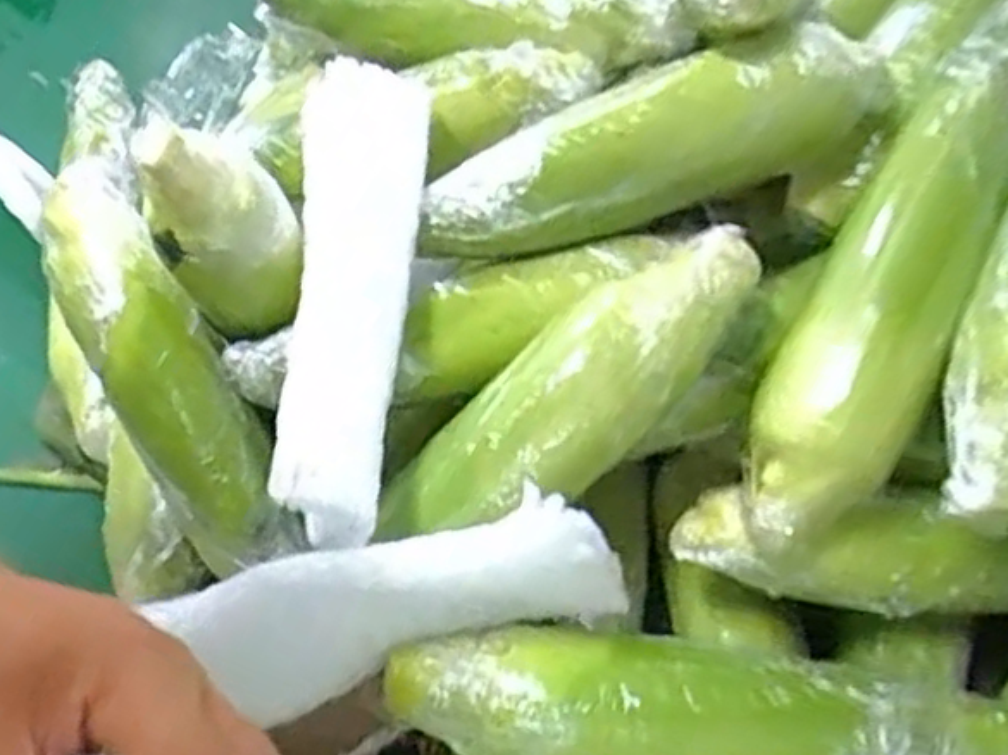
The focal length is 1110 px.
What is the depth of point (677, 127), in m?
0.439
